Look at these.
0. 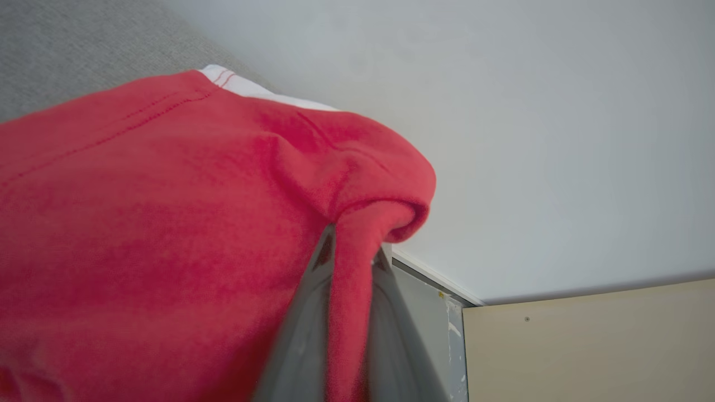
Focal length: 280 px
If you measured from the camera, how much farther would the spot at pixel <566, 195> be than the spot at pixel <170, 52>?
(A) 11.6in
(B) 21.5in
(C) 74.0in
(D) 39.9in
A
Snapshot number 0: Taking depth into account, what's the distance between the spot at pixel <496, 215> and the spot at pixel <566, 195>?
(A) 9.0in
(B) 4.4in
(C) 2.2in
B
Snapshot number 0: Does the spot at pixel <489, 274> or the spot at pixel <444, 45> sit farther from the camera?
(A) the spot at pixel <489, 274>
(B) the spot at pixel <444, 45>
A
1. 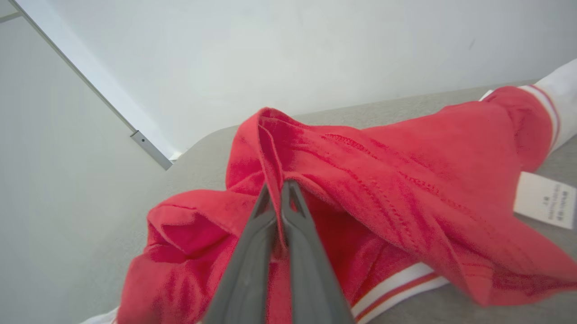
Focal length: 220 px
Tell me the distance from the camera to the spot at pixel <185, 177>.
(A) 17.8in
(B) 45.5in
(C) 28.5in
A
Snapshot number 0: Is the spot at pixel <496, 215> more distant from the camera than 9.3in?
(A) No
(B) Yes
B
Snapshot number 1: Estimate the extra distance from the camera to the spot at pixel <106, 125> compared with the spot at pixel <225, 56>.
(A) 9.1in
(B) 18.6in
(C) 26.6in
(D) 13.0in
D
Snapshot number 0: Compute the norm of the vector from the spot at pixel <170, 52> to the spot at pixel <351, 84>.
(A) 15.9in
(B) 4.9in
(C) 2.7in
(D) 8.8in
D
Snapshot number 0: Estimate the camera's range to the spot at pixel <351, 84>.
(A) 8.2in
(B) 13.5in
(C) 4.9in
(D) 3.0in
B
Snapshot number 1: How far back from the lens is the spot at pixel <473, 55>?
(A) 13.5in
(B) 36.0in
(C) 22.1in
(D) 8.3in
A
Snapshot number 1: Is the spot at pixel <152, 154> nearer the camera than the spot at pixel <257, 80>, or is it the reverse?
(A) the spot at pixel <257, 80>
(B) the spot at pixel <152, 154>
A
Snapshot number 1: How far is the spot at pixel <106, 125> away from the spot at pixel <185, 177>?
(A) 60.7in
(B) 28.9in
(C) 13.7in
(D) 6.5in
B
